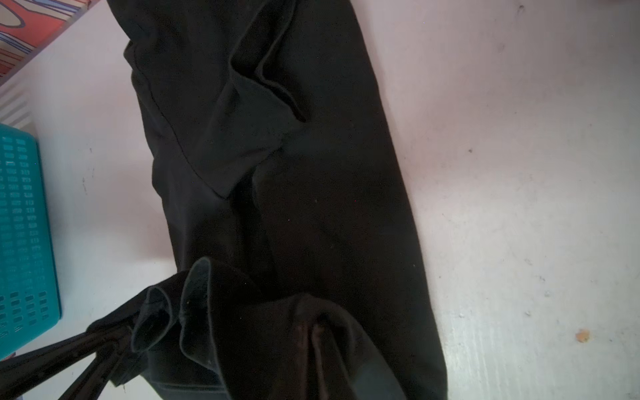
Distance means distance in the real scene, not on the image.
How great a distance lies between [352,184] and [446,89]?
8.6cm

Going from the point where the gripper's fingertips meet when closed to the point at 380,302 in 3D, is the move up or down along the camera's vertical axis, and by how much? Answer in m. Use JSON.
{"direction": "down", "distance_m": 0.020}

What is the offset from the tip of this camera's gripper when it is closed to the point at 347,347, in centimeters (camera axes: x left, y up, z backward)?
(-1.8, -1.0, -0.4)

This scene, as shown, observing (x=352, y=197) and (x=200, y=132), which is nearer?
(x=352, y=197)

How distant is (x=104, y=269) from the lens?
0.307 meters

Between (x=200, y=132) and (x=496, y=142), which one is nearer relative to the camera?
(x=496, y=142)

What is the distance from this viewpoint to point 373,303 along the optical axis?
0.165 m

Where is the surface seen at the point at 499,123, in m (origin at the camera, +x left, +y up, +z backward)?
(-0.121, 0.045, -0.142)

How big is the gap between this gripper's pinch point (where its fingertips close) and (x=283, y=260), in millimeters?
88

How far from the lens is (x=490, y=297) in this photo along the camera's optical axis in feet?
0.484

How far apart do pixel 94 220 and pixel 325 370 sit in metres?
0.389

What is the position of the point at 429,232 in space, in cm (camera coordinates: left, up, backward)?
(-8.6, -2.2, -15.9)

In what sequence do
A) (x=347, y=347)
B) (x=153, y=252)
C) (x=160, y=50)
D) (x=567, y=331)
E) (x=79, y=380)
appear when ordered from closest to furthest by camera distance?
(x=347, y=347), (x=567, y=331), (x=79, y=380), (x=160, y=50), (x=153, y=252)

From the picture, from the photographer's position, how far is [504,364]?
0.480ft

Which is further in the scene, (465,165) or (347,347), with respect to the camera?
(465,165)

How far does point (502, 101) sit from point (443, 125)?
3.4cm

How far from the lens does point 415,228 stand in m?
0.162

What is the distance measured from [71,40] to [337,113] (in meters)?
0.407

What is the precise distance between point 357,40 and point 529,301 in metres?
0.198

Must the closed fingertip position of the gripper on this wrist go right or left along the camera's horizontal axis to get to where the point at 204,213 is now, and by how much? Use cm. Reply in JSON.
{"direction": "left", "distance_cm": 9.3}

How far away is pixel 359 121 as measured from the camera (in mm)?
165

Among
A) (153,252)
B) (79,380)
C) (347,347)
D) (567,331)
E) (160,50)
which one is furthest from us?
(153,252)

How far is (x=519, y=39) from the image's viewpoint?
13.6 centimetres

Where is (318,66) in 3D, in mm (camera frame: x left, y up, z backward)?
(-8, 93, -168)

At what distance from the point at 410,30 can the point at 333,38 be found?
5.4 cm

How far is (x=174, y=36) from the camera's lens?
0.212 m

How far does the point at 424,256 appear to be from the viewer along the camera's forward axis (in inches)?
6.34
